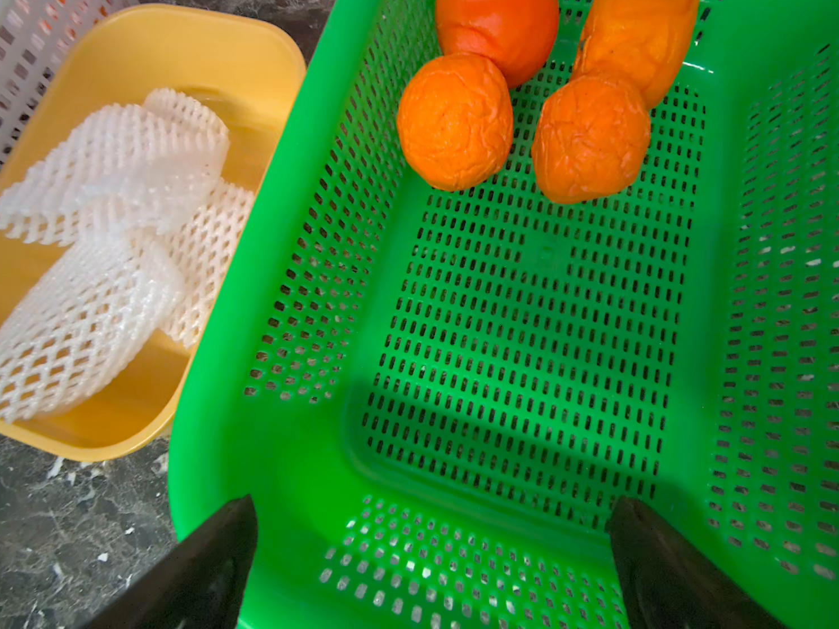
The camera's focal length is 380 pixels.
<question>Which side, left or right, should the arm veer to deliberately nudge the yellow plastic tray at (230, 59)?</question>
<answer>left</answer>
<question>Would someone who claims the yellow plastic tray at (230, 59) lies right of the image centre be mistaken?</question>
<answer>yes</answer>
